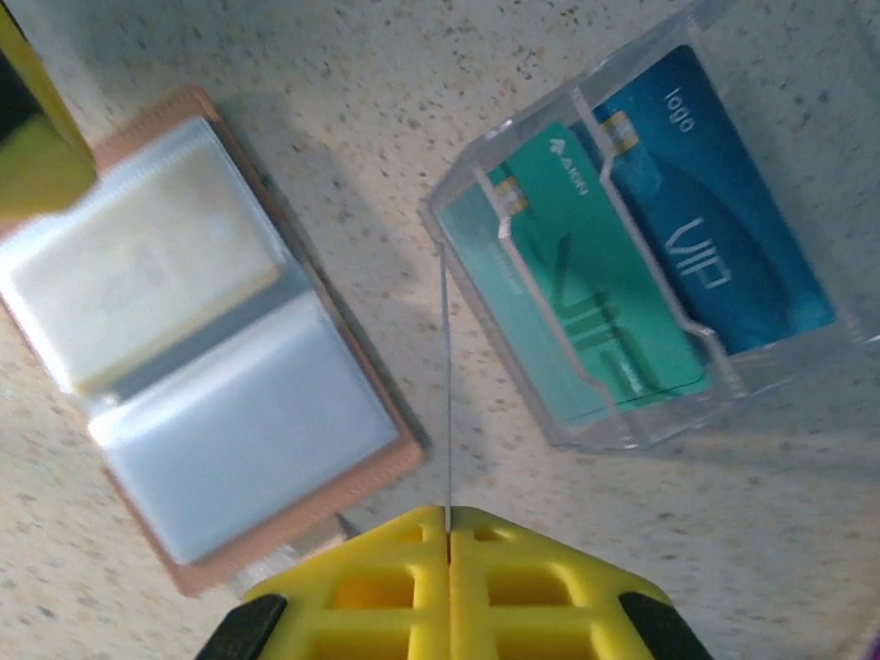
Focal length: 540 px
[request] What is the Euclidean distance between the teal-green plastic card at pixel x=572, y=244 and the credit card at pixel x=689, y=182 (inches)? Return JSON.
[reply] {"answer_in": 1.4}
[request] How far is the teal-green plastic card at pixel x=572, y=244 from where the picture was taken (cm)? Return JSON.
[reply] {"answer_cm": 16.3}
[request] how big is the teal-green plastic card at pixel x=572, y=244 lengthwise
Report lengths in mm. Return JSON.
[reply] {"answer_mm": 87}
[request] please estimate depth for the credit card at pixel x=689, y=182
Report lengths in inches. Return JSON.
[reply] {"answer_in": 6.0}
